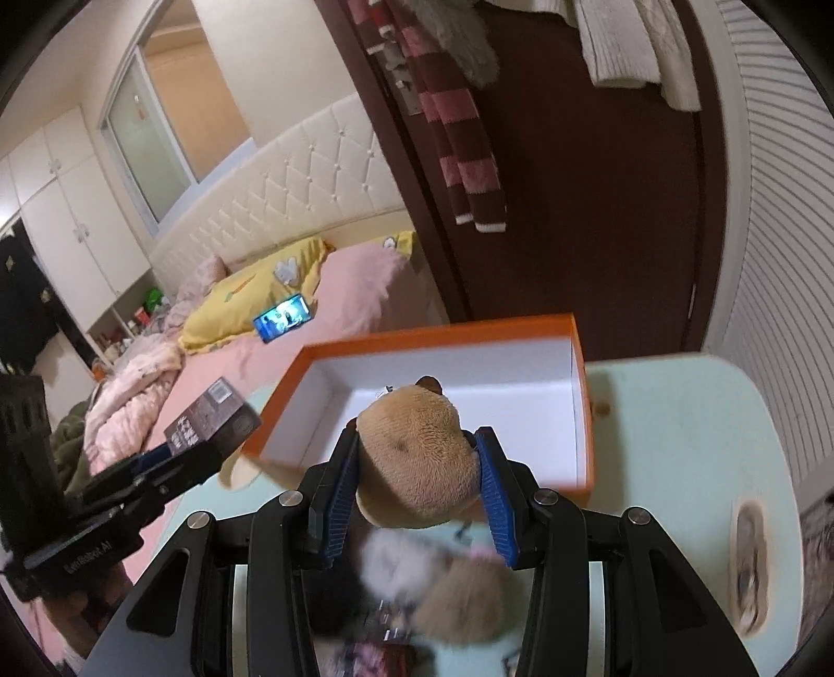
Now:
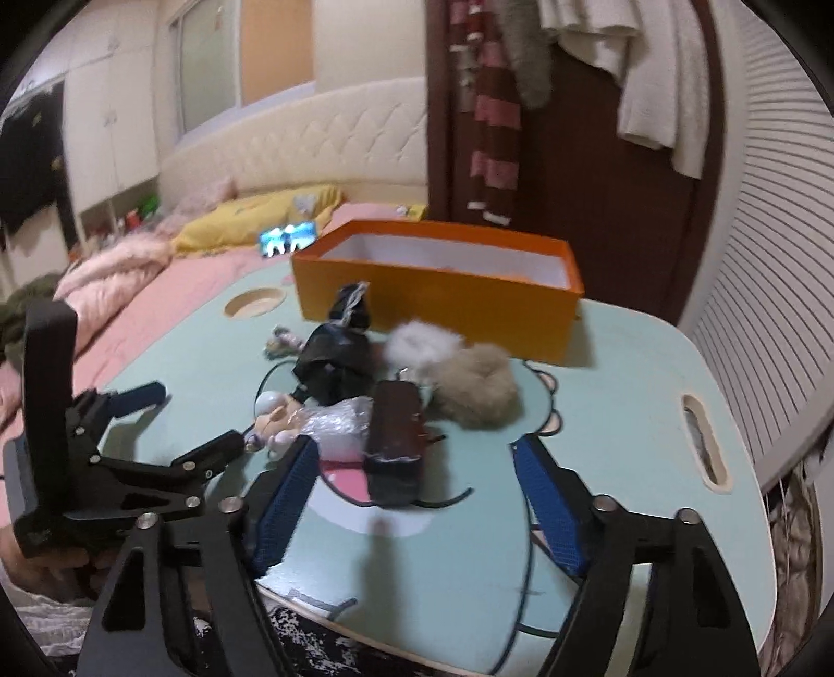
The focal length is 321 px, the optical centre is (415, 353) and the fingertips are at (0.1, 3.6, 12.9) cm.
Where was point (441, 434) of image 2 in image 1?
[428, 653]
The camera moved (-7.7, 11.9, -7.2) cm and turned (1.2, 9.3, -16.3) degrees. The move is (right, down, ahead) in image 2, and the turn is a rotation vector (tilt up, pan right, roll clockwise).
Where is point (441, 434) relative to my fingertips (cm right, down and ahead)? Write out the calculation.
Same point in image 1: (428, 653)
Lens distortion: too large to triangulate
Depth ~ 19.1 cm
Right of the camera = (x - centre x) * depth / focal length = (441 - 415) * 19.1 / 321 = 1.5 cm
Down from the camera = (y - centre y) * depth / focal length = (434 - 353) * 19.1 / 321 = 4.8 cm
Offset = (right, down, depth) - fingertips = (1.5, 4.8, 19.1) - (0.1, 3.6, 12.9) = (1.4, 1.2, 6.2) cm
Between the fingers? no
